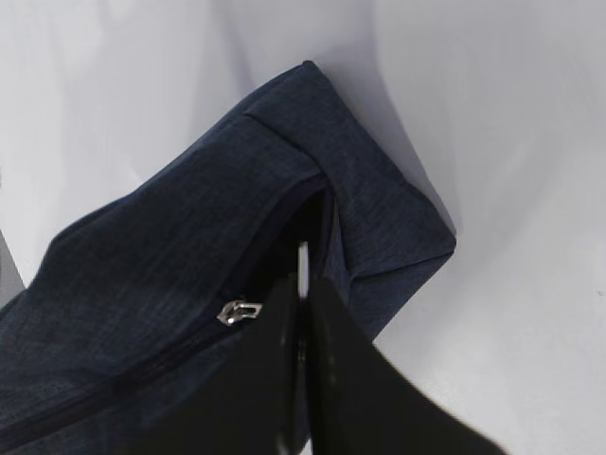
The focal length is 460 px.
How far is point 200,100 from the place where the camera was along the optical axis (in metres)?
0.342

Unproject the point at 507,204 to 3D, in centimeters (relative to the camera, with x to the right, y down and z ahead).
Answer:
(9.9, -0.3, 22.7)

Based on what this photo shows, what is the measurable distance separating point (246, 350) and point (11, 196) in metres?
0.711

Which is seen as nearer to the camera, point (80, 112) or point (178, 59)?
point (178, 59)

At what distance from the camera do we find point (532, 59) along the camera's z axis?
0.658 feet

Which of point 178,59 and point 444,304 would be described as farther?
point 178,59

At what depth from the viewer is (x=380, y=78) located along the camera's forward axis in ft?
0.809

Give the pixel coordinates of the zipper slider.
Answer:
(238, 311)

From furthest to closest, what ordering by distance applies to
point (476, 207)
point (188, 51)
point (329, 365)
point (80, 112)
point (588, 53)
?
point (80, 112), point (188, 51), point (476, 207), point (588, 53), point (329, 365)

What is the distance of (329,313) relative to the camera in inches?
3.76

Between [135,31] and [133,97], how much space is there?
0.055m

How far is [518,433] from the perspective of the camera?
0.266 m

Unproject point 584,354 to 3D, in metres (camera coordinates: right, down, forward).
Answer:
(0.136, 0.070, 0.228)

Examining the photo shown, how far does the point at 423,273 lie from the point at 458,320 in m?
0.046

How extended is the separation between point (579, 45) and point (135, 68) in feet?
1.035

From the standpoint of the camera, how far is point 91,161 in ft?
1.570

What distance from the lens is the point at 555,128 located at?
0.668ft

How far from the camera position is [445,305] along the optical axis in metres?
0.269
